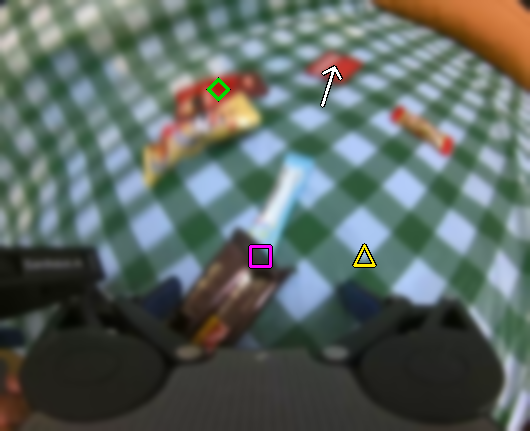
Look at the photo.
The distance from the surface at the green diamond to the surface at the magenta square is 229 mm.
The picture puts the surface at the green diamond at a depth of 265 mm.
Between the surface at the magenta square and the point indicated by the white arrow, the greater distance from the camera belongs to the point indicated by the white arrow.
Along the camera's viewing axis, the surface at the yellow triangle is 159 mm out.
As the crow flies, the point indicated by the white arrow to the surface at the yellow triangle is 256 mm.
